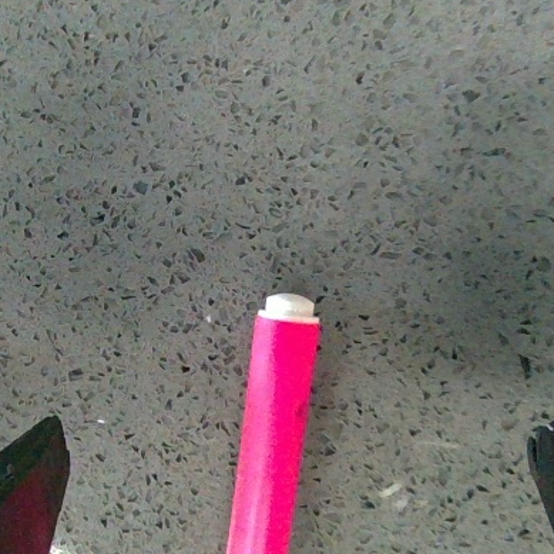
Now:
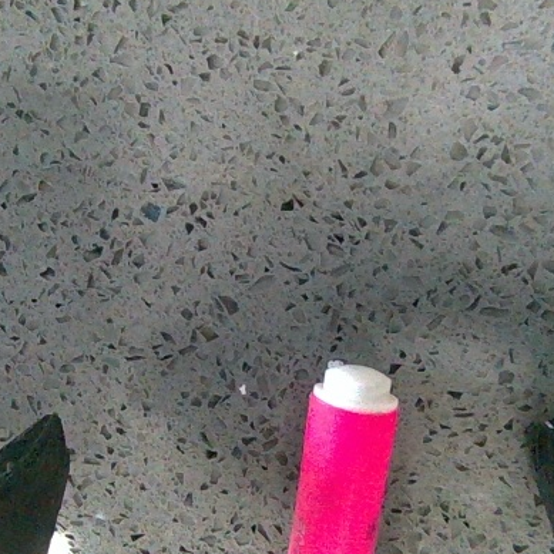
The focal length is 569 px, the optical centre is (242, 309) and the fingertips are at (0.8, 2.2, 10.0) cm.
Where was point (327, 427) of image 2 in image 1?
[267, 337]
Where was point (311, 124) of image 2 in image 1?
[256, 121]
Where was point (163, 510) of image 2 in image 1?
[149, 414]
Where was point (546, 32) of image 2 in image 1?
[420, 54]
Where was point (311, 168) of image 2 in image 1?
[257, 153]
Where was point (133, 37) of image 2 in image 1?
[127, 60]
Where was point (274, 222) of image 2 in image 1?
[230, 193]
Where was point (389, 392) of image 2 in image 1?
[313, 312]
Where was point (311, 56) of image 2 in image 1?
[256, 73]
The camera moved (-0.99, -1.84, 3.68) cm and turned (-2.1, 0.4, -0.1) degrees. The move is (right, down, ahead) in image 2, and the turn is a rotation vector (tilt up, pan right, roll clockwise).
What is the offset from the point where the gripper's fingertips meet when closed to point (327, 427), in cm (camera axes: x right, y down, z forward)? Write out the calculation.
Same point in image 1: (267, 337)
Lens distortion: small
Corrected for the turn = (267, 337) rotated by (2.1, -0.4, 0.1) degrees = (263, 316)
Disparity in y = 316 - 427 = -111 px
Pixels from centre = 316 - 309 = 7 px
Depth = (focal length * move down - pixels from centre * move ahead) / disparity = (569 * (-1.84) - 7 * 3.68) / (-111) = (-1046.96 - 25.76) / (-111) = -1072.72 / (-111) = 9.7 cm
Right of the camera = (x - centre x) * depth / focal length = (327 - 242) * 9.7 / 569 = 1.4 cm
Down from the camera = (y - centre y) * depth / focal length = (427 - 309) * 9.7 / 569 = 2.0 cm
From the fingertips = (right, down, depth) - fingertips = (1.4, 2.0, 9.7) - (0.8, 2.2, 10.0) = (0.6, -0.2, -0.3) cm
Would closing now pinch that exact spot? yes
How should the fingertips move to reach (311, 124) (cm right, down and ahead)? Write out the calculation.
Same point in image 1: (256, 121)
Lens distortion: small
Corrected for the turn = (256, 121) rotated by (2.1, -0.4, 0.1) degrees = (253, 98)
Disparity in x = 253 - 311 = -58 px
Pixels from centre = 253 - 242 = 11 px
Depth = (focal length * move right - pixels from centre * move ahead) / disparity = (569 * (-0.99) - 11 * 3.68) / (-58) = (-563.31 - 40.48) / (-58) = -603.79 / (-58) = 10.4 cm
Right of the camera = (x - centre x) * depth / focal length = (311 - 242) * 10.4 / 569 = 1.3 cm
Down from the camera = (y - centre y) * depth / focal length = (124 - 309) * 10.4 / 569 = -3.4 cm
From the fingertips = (right, down, depth) - fingertips = (1.3, -3.4, 10.4) - (0.8, 2.2, 10.0) = (0.5, -5.6, 0.4) cm
Would closing now pinch that exact spot? no
